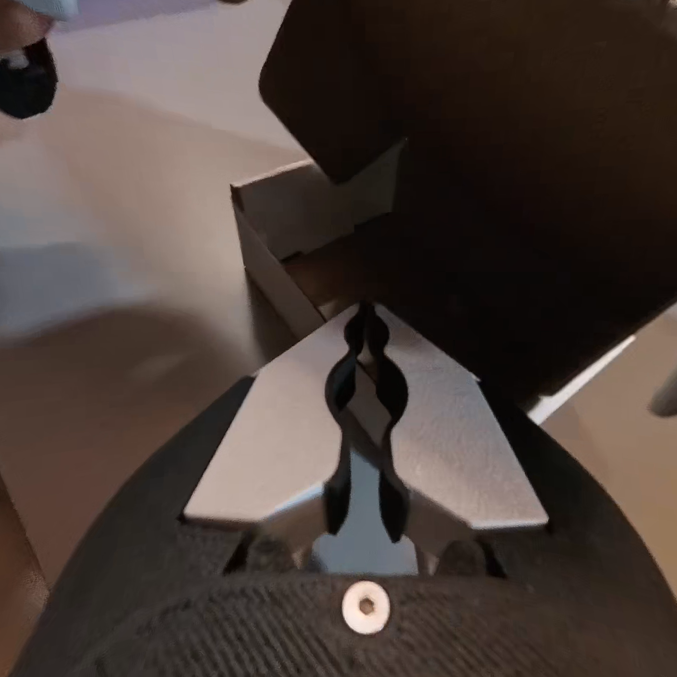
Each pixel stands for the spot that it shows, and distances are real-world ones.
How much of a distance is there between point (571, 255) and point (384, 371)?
3.75 inches

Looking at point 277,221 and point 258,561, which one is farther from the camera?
point 277,221

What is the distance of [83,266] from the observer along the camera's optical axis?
20.9 centimetres

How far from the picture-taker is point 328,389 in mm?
93

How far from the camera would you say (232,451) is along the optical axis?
0.078 meters

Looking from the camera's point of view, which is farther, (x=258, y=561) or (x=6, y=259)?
(x=6, y=259)

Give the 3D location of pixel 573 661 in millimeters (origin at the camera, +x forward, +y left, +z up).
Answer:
(43, -28, -38)

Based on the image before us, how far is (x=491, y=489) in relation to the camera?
0.067 m

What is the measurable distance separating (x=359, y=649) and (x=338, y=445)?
1.38 inches

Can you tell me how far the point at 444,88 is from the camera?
0.417 ft

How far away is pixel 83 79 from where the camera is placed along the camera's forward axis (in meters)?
0.289

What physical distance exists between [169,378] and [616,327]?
0.623 feet

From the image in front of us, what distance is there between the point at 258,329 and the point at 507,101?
14.4cm

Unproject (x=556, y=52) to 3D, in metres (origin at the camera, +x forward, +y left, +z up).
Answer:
(0.081, -0.048, 0.062)

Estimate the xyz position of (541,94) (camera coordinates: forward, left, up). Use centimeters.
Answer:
(9.3, -5.1, 6.1)

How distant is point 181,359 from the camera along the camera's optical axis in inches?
7.40

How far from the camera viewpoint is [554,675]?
0.138 feet

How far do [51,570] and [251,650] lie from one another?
0.137 meters

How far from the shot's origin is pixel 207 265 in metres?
0.218

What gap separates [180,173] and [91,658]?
258 mm
